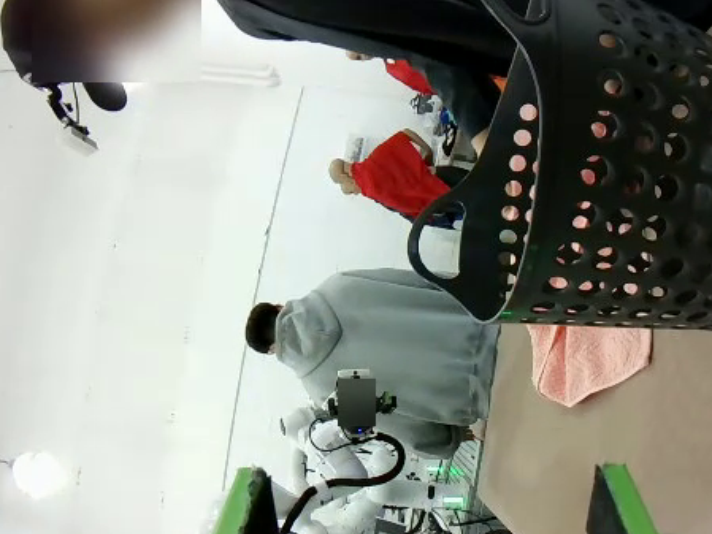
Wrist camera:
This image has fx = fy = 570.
1. Is the towel at [585, 357] further away from the camera than the surface at [210, 273]? (Y/N)
N.
2. what depth is the surface at [386, 130] at
Roughly is fine.
4.9 m.
3. The surface at [137, 168] to the dark basket at [650, 159], how far? Roughly is fine.
5.1 m.
4. How far into the scene is the surface at [65, 465], counting from the camera? Roughly is fine.
4.3 m.
5. How much distance separates the camera from the surface at [137, 168]? Roughly is fine.
4.8 m.
6. For this photo, is the surface at [186, 97] or the surface at [620, 135] closer to the camera?
The surface at [620, 135].
